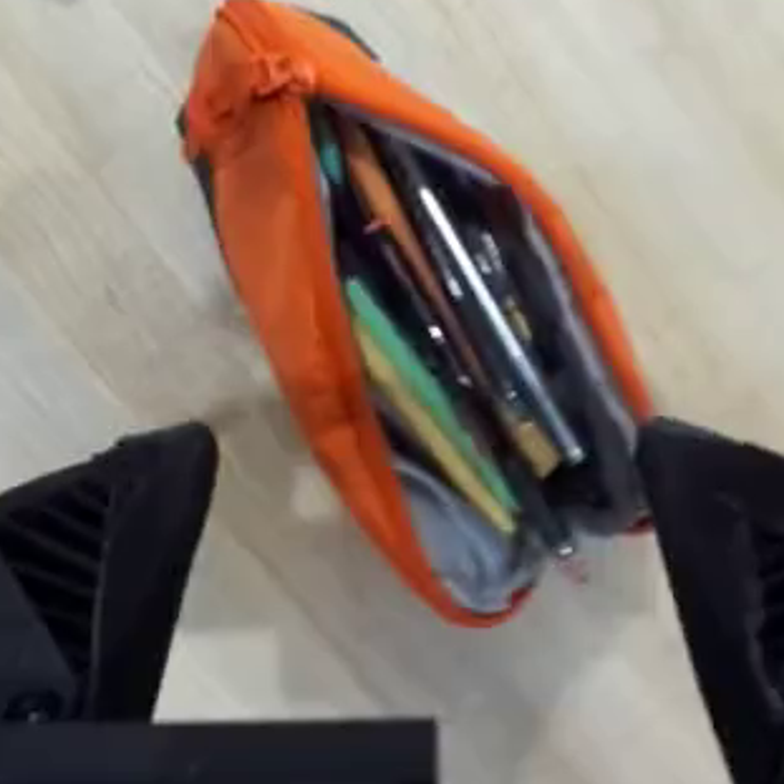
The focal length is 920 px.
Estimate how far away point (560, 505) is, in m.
0.34
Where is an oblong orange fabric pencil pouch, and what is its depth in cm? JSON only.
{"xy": [414, 273], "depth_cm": 32.8}
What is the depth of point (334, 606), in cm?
36.3
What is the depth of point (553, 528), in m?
0.33
